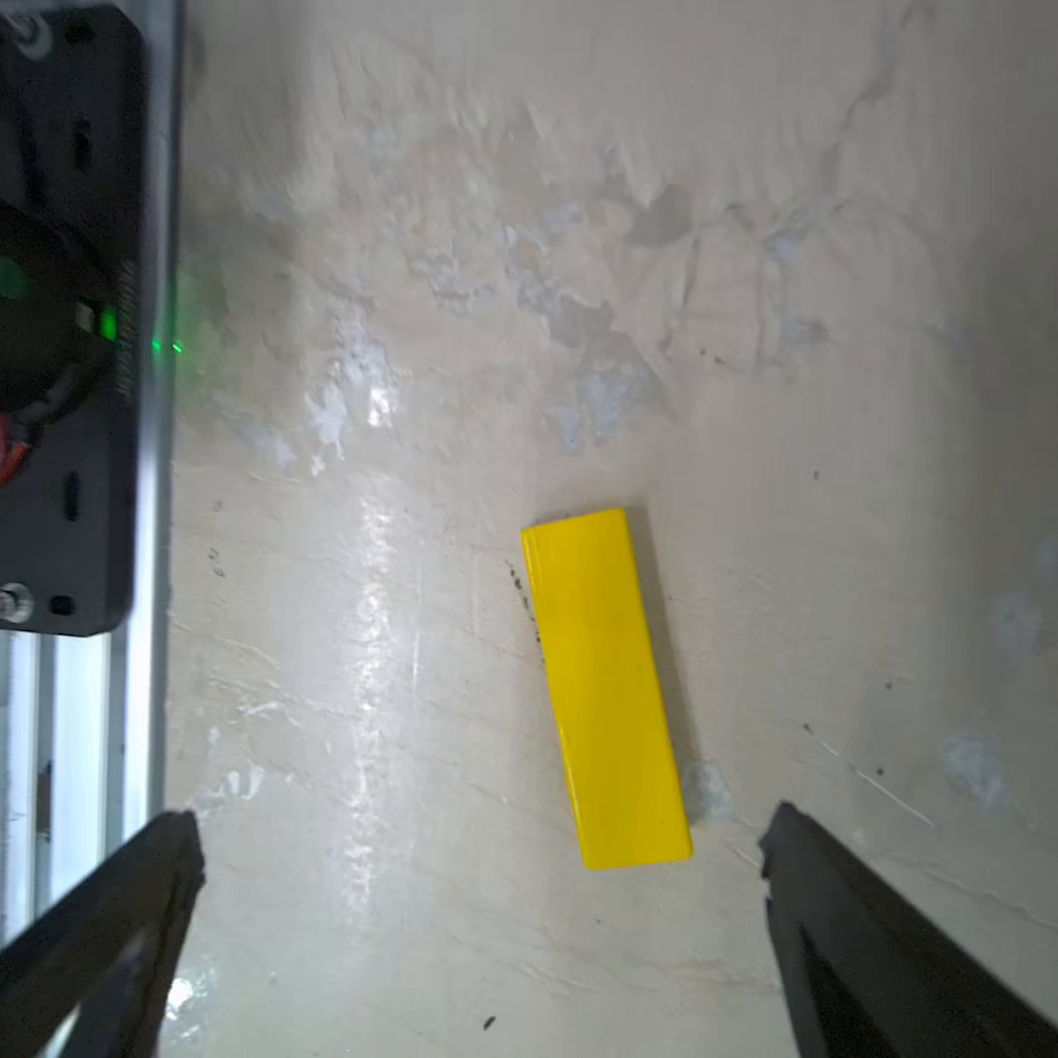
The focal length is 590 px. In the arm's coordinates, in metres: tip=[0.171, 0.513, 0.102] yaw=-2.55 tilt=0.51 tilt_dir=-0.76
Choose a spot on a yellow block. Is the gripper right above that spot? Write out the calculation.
Yellow block: at (583, 575)
Where the gripper would land: (520, 713)
Error right in the image: about 0.017 m
Error up in the image: about 0.040 m
Image right, in the arm's axes = (cos(yaw), sin(yaw)) = (cos(-2.55), sin(-2.55)) = (-0.830, -0.558)
Image up, in the arm's axes = (-sin(yaw), cos(yaw)) = (0.558, -0.830)
Move = error right * image right + error up * image up = 0.017 * (-0.830, -0.558) + 0.040 * (0.558, -0.830) = (0.008, -0.043) m
Goal = tip + move = (0.171, 0.513) + (0.008, -0.043) = (0.179, 0.470) m
Length of the move = sqrt(0.008^2 + (-0.043)^2) = 0.044 m
Lined up (within 0.02 m)? 0.044 >= 0.02, so no
